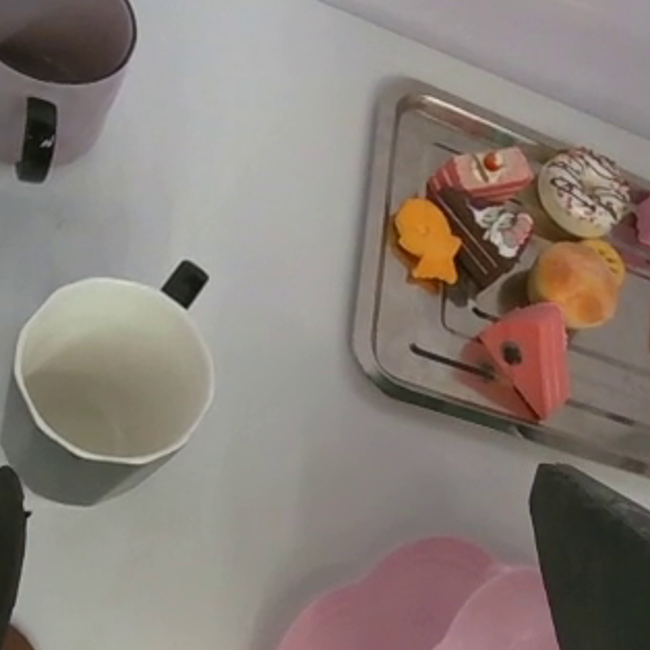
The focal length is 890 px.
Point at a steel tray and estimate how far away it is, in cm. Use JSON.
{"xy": [648, 421], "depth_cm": 63.6}
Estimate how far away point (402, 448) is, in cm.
54.7
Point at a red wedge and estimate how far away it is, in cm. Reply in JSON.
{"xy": [526, 361], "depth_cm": 58.0}
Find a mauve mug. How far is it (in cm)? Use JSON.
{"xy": [46, 46], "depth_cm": 52.1}
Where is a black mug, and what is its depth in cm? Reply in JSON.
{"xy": [106, 398], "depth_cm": 45.8}
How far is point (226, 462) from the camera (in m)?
0.50
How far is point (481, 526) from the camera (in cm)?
54.7
